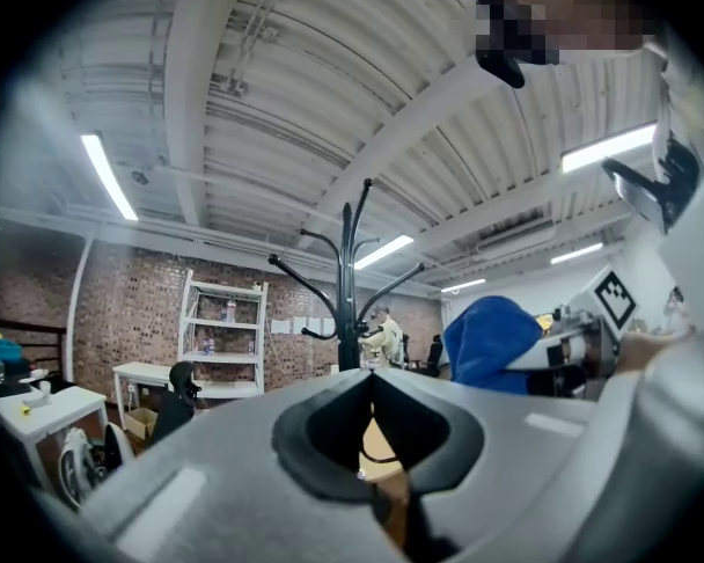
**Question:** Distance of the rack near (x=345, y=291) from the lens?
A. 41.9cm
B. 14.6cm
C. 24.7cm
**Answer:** A

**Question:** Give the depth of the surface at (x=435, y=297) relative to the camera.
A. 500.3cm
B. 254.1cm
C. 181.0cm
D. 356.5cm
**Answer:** A

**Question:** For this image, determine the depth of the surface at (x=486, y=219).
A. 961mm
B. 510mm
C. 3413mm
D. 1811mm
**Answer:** D

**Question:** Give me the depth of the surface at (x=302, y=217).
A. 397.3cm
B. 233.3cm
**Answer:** B

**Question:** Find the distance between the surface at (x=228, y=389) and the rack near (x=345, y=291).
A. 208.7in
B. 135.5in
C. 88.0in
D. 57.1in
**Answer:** C

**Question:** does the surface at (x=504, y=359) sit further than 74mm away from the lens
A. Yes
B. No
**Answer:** A

